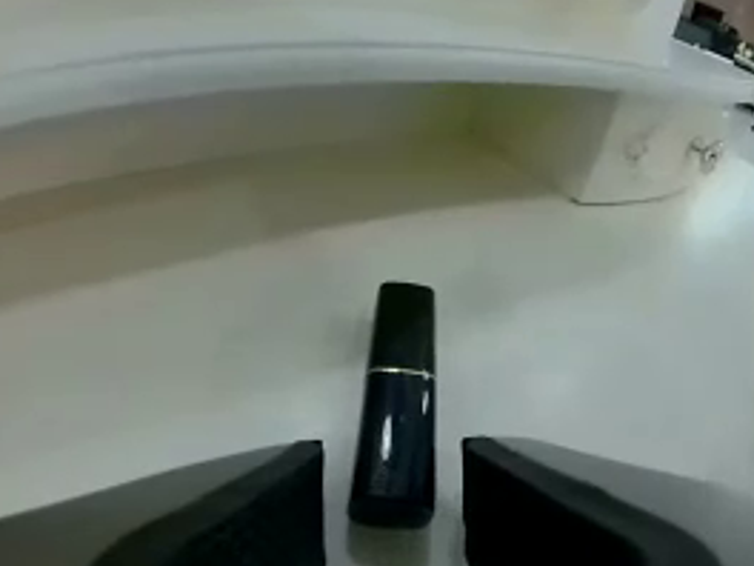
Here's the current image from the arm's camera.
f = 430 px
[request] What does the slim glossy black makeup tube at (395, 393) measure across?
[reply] 0.7 inches
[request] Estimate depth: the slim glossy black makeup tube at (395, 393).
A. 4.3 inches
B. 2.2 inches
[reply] A
